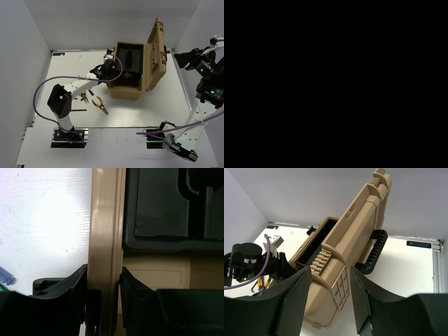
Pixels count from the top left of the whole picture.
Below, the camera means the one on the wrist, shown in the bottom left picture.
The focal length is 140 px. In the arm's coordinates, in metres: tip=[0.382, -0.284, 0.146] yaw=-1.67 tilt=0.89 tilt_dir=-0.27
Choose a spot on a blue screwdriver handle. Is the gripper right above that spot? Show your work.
Blue screwdriver handle: pixel (7, 276)
Spot straight below the gripper: (104, 268)
Offset right in the picture ≈ -0.157 m
Offset up in the picture ≈ -0.028 m
Picture right, in the arm's axes = (cos(yaw), sin(yaw)) = (cos(-1.67), sin(-1.67)) = (-0.099, -0.995)
Picture up, in the arm's axes = (-sin(yaw), cos(yaw)) = (0.995, -0.099)
Move = offset right × picture right + offset up × picture up = -0.157 × (-0.099, -0.995) + (-0.028) × (0.995, -0.099) = (-0.012, 0.159) m
Target = tip + move = (0.382, -0.284) + (-0.012, 0.159) = (0.370, -0.125) m
Distance to move = √((-0.012)² + 0.159²) = 0.159 m
Lined up (within 0.02 m)? 0.159 ≥ 0.02, so no
